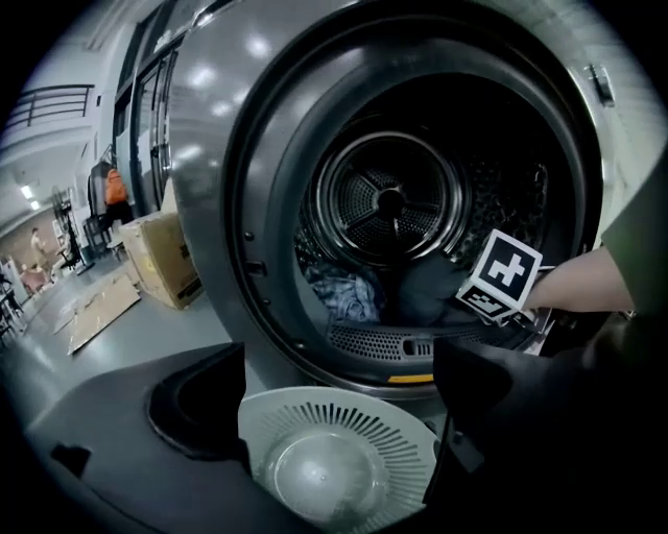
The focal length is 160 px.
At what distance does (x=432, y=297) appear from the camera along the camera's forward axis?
313mm

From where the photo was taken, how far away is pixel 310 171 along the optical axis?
9.7 cm

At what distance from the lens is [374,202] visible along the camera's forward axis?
0.52 meters

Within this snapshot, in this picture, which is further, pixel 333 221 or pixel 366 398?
pixel 333 221

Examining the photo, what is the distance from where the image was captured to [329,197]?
524 millimetres

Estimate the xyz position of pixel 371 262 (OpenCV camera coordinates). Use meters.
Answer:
(0.133, -0.015, 0.603)

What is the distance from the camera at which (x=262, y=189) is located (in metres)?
0.10

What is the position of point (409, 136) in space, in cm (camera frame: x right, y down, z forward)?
(22.5, -40.3, 38.0)

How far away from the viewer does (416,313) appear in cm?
32.3

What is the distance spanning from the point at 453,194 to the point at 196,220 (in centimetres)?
67.0

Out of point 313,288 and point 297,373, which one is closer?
point 297,373

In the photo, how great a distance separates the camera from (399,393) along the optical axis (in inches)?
8.66

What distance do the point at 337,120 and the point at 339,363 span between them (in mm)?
262

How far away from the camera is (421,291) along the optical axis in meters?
0.33

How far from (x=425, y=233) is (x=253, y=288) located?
0.59 m

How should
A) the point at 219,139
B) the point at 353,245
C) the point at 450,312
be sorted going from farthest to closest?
the point at 353,245
the point at 450,312
the point at 219,139

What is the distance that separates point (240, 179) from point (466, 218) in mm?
636
